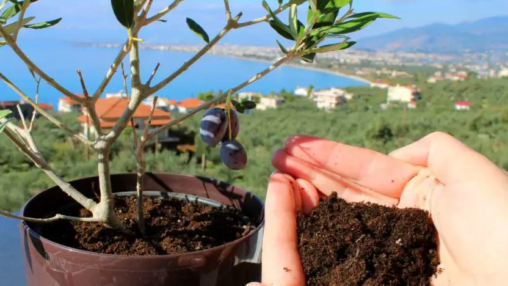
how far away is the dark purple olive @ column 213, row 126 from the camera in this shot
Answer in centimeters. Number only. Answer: 46.8
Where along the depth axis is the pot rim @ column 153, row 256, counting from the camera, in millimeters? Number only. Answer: 390
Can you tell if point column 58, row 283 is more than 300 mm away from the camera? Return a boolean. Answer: true
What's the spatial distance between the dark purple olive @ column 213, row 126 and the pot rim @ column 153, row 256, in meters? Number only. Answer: 0.122
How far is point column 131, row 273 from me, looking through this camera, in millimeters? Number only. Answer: 393
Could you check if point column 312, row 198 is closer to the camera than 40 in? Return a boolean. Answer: true
